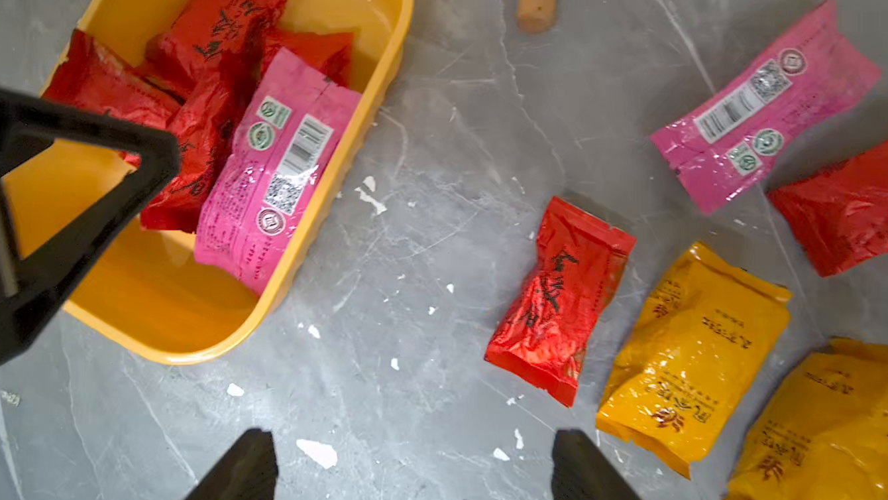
If this photo were flipped upside down, would the pink sachet @ (x=811, y=75) appear above the red sachet @ (x=537, y=347)? -> no
If we keep only the pixel columns to the right of the red sachet @ (x=537, y=347)'s center, is the pink sachet @ (x=811, y=75)'s center kept? -> yes
From the camera's view, does putting your hand on the left side of the red sachet @ (x=537, y=347) and pushing move the red sachet @ (x=537, y=347) toward the pink sachet @ (x=811, y=75)? -> yes
